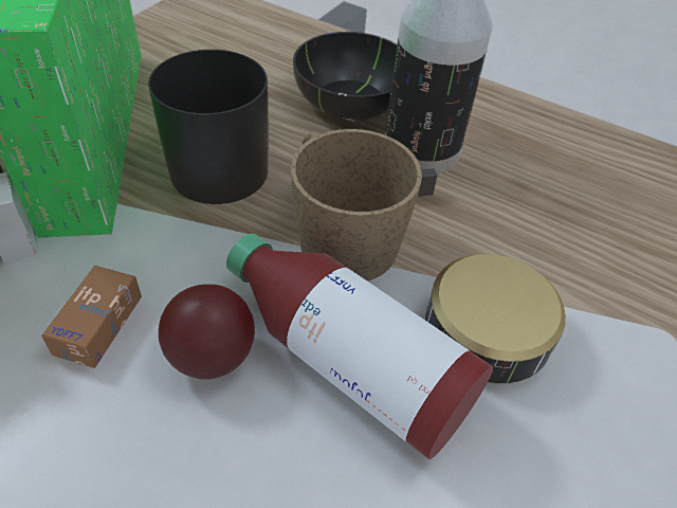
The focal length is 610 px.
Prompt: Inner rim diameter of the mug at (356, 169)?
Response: Roughly 8.1 centimeters

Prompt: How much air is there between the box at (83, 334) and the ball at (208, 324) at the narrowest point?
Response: Roughly 3.6 centimeters

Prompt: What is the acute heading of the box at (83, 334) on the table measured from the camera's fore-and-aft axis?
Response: Roughly 13 degrees

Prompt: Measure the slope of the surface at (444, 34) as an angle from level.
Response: Roughly 59 degrees

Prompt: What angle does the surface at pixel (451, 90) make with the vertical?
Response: Roughly 0 degrees

